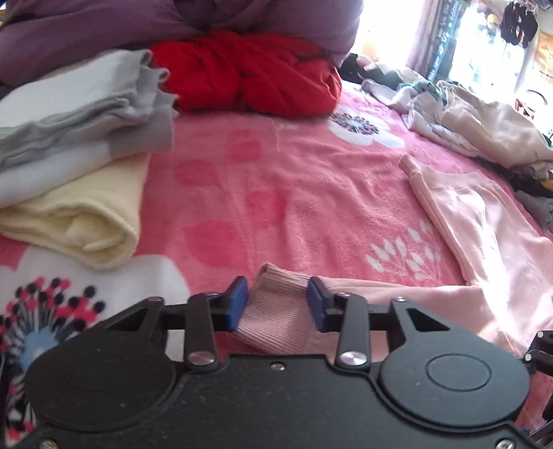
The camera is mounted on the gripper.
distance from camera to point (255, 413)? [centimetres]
4 cm
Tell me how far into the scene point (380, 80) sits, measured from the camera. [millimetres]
882 mm
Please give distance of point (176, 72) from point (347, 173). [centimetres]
27 cm
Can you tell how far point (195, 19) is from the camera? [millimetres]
373 mm
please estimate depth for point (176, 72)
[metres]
0.29 m
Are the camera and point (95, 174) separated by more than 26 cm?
no
